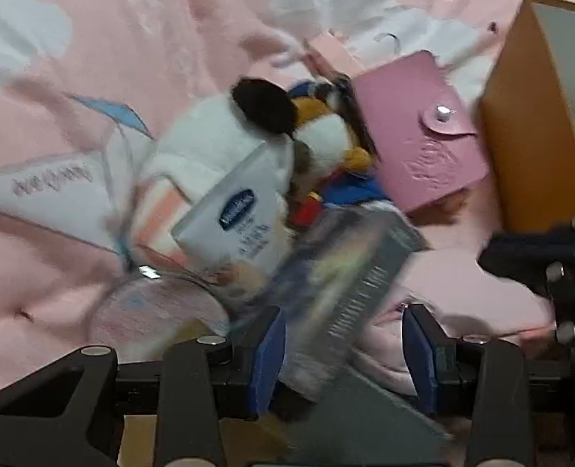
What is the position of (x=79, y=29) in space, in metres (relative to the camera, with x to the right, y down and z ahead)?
(-0.111, -0.103, 0.248)

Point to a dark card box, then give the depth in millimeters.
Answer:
(345, 279), 222 millimeters

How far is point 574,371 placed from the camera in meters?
0.085

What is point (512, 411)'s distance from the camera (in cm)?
7.3

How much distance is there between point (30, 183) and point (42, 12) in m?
0.101

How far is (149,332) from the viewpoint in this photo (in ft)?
0.775

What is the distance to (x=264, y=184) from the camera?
9.49 inches

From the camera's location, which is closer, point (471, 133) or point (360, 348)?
point (360, 348)

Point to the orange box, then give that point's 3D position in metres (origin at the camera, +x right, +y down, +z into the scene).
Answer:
[529,145], at (0.159, -0.057, 0.320)

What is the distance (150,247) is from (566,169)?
0.748 feet

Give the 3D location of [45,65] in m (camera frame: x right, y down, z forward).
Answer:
(-0.118, -0.077, 0.226)

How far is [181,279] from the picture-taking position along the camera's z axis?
0.238 meters

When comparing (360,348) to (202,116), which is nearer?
(360,348)

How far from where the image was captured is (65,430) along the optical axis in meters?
0.070

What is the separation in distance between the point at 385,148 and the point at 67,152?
0.209m

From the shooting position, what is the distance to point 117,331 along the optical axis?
0.758ft

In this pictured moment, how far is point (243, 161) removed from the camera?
235 millimetres

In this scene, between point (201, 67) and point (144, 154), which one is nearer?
point (144, 154)

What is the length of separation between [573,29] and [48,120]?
14.66 inches
